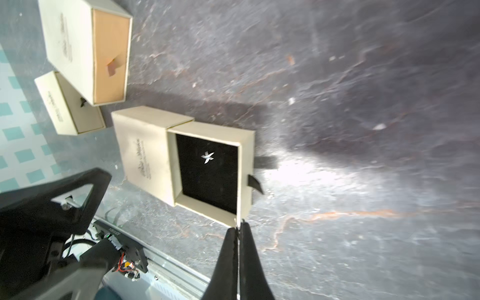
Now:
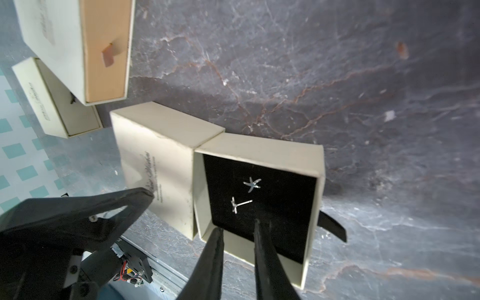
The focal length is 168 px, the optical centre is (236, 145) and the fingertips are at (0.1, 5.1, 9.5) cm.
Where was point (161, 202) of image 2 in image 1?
[150, 179]
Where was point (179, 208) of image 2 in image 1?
[160, 179]
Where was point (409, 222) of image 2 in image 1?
[316, 175]
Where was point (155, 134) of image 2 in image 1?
[141, 122]
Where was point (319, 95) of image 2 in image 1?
[251, 90]
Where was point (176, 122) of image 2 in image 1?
[158, 115]
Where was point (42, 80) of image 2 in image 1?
[59, 88]
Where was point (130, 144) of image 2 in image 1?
[125, 134]
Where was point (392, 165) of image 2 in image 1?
[299, 134]
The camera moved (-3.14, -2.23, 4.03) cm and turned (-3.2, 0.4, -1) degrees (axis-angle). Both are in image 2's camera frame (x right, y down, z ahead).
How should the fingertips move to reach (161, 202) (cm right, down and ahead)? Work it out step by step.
In image 1: (150, 179)
Lens distortion: small
Without the rotation = (150, 179) rotated by (3.2, -0.4, 1) degrees = (149, 168)
Shift in y = 168 − 202 = -34 px
Pixels from centre = 168 − 145 = 23 px
Depth = (focal length × move down − pixels from centre × move ahead) / shift = (168 × (-2.23) − 23 × 4.03) / (-34) = (-374.64 − 92.69) / (-34) = -467.33 / (-34) = 13.7 cm
Right of the camera ≈ -6.1 cm
Down from the camera ≈ 4.4 cm
From the fingertips = (right, down, depth) − fingertips = (-6.1, 4.4, 13.7) − (0.1, 5.1, 9.5) = (-6.2, -0.7, 4.2) cm
Is that point where the fingertips would close? no
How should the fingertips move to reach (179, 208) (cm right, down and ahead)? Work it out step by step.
In image 1: (160, 179)
Lens distortion: small
Without the rotation = (160, 179) rotated by (3.2, -0.4, 1) degrees = (159, 168)
Shift in y = 168 − 208 = -40 px
Pixels from centre = 168 − 145 = 23 px
Depth = (focal length × move down − pixels from centre × move ahead) / shift = (168 × (-2.23) − 23 × 4.03) / (-40) = (-374.64 − 92.69) / (-40) = -467.33 / (-40) = 11.7 cm
Right of the camera ≈ -4.0 cm
Down from the camera ≈ 4.1 cm
From the fingertips = (right, down, depth) − fingertips = (-4.0, 4.1, 11.7) − (0.1, 5.1, 9.5) = (-4.1, -1.0, 2.2) cm
Is that point where the fingertips would close? no
